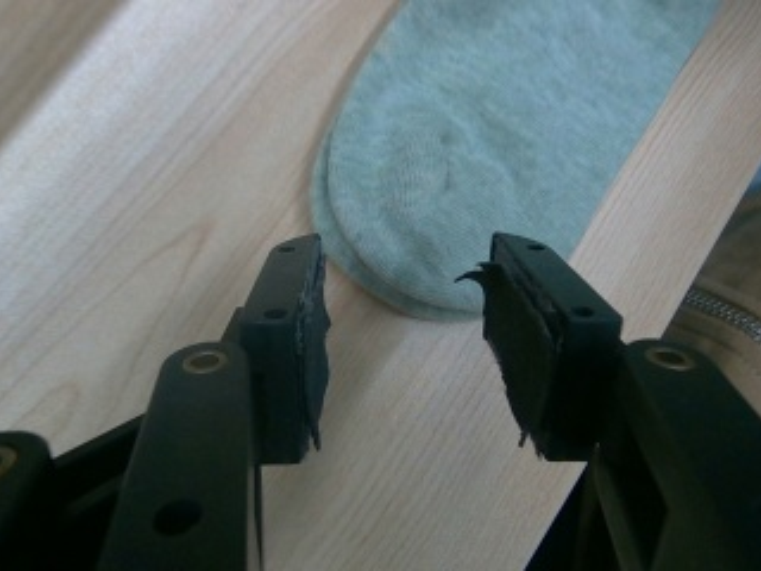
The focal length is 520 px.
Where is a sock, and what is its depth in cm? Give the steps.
Position in the image: (510, 91)
Endpoints: (377, 47), (607, 185)
Apparent size = sqrt((607 - 377)^2 + (185 - 47)^2) = 268 px
True size: about 7.9 cm
Distance from the camera = focal length * true size / apparent size = 520 * 7.9 / 268 = 15.3 cm
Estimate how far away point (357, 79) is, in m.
0.137
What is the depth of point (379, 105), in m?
0.139
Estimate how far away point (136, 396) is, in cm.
12.6
